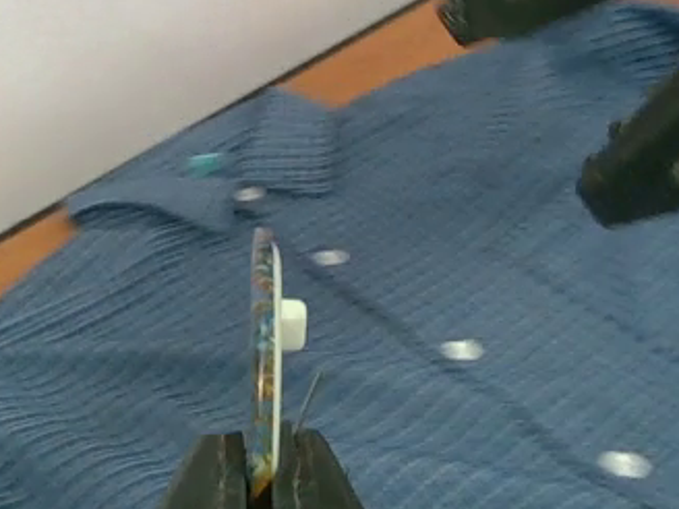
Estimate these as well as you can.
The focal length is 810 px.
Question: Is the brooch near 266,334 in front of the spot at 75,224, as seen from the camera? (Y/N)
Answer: Y

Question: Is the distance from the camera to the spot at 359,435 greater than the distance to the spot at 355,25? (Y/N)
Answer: N

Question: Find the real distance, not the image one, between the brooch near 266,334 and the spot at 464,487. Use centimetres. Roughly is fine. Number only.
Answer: 27

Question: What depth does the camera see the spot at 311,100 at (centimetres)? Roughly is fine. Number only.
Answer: 53

